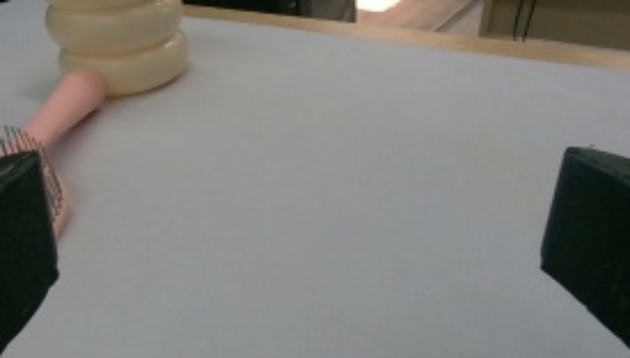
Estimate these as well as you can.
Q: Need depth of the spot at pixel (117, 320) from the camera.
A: About 0.186 metres
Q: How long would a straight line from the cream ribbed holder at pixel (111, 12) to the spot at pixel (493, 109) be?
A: About 0.262 metres
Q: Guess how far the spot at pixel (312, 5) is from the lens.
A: About 1.805 metres
